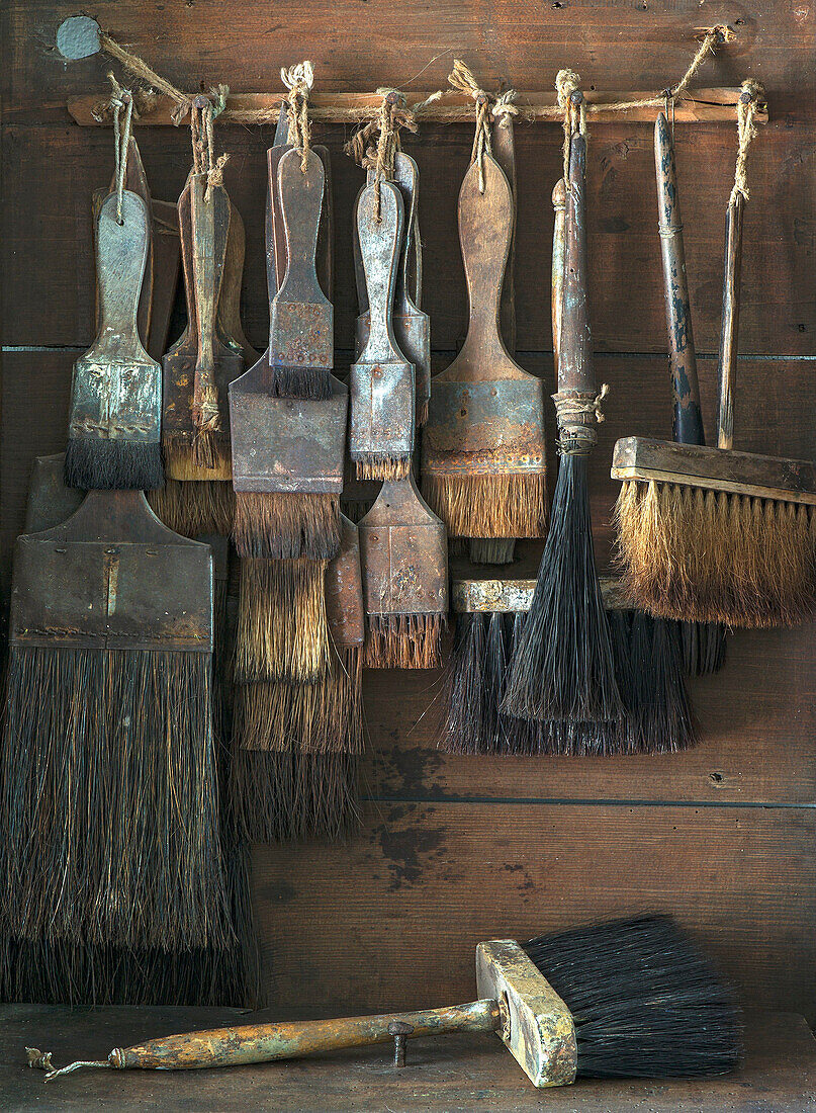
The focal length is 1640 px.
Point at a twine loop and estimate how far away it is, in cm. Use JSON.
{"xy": [746, 135], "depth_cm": 110.7}
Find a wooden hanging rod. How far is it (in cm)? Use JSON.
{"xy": [440, 109], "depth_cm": 112.5}
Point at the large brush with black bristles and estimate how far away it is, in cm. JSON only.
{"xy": [530, 1010], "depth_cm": 96.9}
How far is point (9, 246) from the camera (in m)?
1.140
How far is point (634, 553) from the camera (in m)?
1.052
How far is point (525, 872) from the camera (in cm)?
113.0
